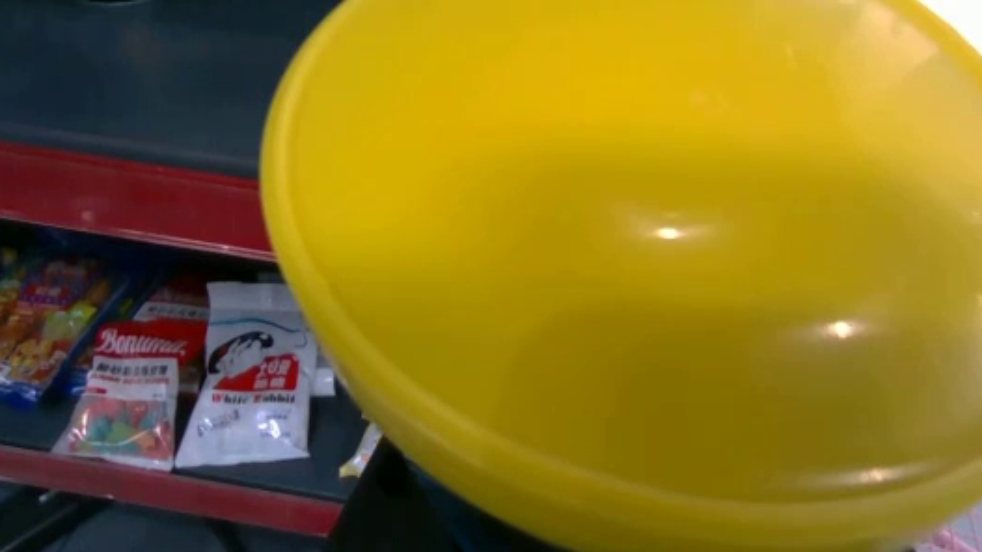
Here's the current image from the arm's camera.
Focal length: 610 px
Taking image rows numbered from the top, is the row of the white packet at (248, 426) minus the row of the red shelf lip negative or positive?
positive
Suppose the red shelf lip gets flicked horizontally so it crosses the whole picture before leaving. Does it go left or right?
right
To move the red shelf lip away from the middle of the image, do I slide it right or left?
left
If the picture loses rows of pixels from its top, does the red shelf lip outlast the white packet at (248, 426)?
no
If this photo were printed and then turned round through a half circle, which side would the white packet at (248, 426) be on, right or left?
right
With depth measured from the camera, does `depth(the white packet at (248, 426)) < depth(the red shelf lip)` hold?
no
